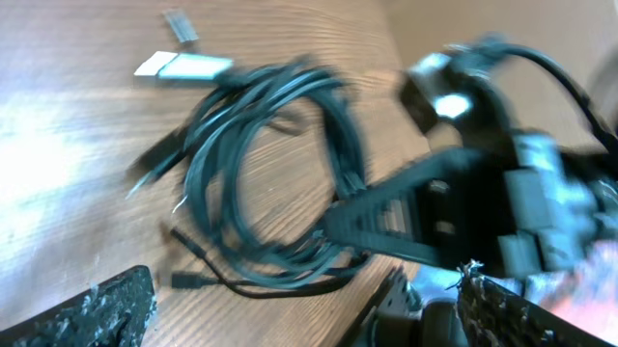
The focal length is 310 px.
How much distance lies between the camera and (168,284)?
0.895 feet

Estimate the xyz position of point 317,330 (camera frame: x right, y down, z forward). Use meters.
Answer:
(0.009, 0.197, 0.394)

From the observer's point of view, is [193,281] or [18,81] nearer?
[18,81]

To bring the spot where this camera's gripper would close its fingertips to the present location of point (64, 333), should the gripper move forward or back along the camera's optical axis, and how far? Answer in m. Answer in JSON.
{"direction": "back", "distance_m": 0.033}

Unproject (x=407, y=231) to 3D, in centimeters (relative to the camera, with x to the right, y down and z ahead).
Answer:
(5.3, 3.2, 17.1)

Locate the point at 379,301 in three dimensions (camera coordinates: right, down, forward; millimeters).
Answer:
(104, 192, 471)

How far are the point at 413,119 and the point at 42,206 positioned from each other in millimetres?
270

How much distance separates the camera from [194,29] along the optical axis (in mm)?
356

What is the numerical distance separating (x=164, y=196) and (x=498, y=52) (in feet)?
0.93

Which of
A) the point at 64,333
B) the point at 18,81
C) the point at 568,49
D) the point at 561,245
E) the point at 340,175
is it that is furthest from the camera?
the point at 568,49

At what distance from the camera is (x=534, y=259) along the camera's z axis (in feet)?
0.43

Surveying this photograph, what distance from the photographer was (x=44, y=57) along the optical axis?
242 mm

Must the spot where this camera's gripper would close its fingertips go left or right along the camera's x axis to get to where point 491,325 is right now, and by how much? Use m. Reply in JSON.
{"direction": "right", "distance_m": 0.047}

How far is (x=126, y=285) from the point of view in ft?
0.27

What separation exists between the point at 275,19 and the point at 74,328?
488 millimetres

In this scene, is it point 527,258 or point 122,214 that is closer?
point 527,258

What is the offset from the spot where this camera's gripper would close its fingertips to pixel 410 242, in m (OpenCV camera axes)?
(0.053, 0.002, 0.068)

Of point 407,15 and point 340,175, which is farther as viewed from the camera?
point 407,15

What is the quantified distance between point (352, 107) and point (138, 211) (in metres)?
0.42

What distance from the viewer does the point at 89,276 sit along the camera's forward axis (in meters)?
0.23

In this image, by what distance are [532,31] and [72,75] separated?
827mm

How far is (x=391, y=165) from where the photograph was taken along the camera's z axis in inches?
25.82

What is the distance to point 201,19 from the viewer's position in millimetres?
367

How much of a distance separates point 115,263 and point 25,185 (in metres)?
0.08

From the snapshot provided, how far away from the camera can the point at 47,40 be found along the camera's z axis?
0.807 ft

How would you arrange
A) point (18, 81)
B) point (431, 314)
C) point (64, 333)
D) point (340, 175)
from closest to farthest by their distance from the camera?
point (64, 333)
point (340, 175)
point (18, 81)
point (431, 314)

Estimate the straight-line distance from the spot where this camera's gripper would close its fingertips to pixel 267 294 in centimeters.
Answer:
27.8
